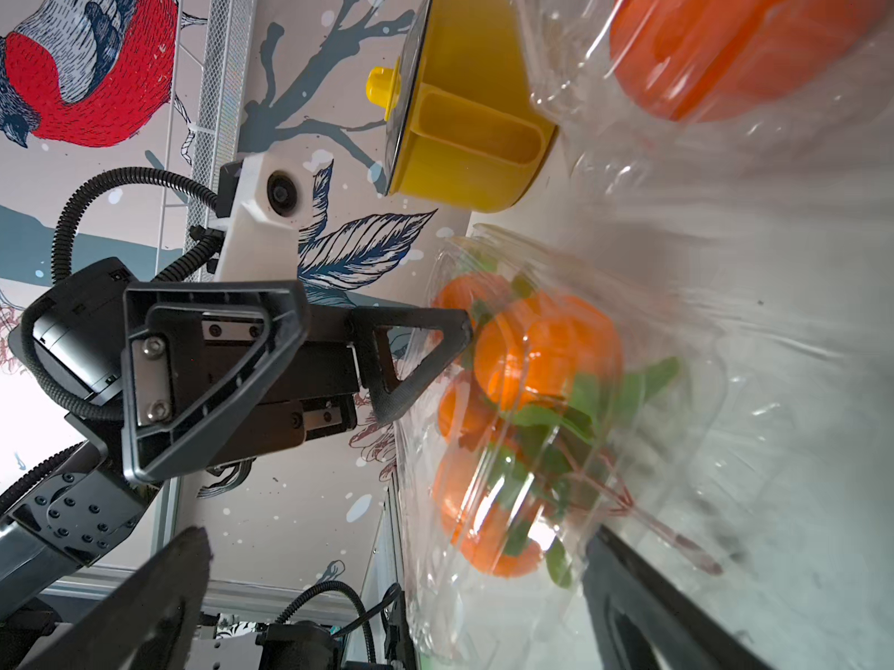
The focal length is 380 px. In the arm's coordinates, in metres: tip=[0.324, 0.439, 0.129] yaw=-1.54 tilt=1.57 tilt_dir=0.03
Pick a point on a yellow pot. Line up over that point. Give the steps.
Yellow pot: pixel (466, 133)
Where the gripper would land: (776, 626)
Gap right in the picture ≈ 0.096 m (as if seen from straight overhead; perspective puts the point's pixel left of the landing spot)
Gap up in the picture ≈ 0.228 m
Picture right, in the arm's axes = (cos(yaw), sin(yaw)) = (cos(-1.54), sin(-1.54)) = (0.031, -1.000)
Picture up, in the arm's axes = (-sin(yaw), cos(yaw)) = (1.000, 0.031)
Move = gap right × picture right + gap up × picture up = 0.096 × (0.031, -1.000) + 0.228 × (1.000, 0.031) = (0.231, -0.089) m
Target = tip + move = (0.324, 0.439) + (0.231, -0.089) = (0.555, 0.350) m
Distance to move = √(0.231² + (-0.089)²) = 0.248 m
Lined up to begin with (within 0.02 m)? 0.248 ≥ 0.02, so no
